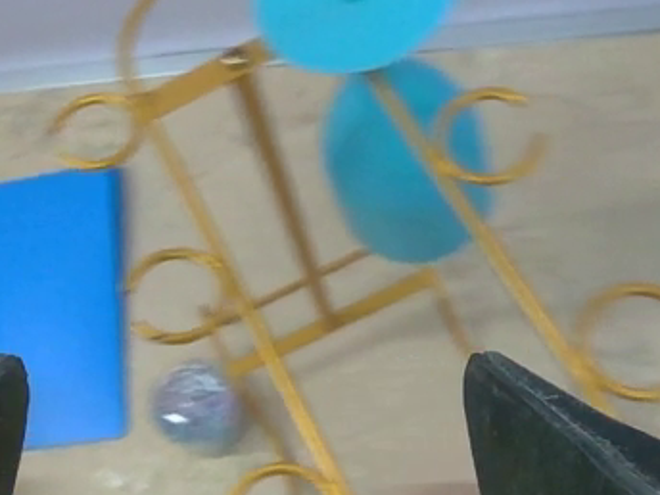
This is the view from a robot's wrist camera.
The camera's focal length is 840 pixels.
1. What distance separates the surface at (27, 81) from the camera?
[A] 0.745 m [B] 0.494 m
A
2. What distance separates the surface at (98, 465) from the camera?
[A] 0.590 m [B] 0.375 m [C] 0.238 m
A
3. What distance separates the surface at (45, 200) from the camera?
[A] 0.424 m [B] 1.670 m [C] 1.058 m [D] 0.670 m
D
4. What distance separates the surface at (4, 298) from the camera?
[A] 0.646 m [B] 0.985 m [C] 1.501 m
A
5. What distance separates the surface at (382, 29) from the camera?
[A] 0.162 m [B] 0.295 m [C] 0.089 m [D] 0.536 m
B
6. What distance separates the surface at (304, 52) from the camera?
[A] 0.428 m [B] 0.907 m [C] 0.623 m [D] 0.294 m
D
